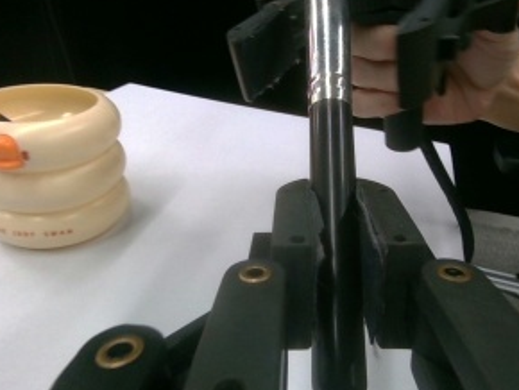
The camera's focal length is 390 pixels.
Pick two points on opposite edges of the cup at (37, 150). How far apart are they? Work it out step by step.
Physical size ≈ 12.8 cm
Edges: (28, 85), (51, 248)
Size in the image = √((51 − 28)² + (248 − 85)²) = 165 px
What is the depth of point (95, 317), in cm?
24.0
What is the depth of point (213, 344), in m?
0.052
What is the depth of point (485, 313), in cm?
5.8
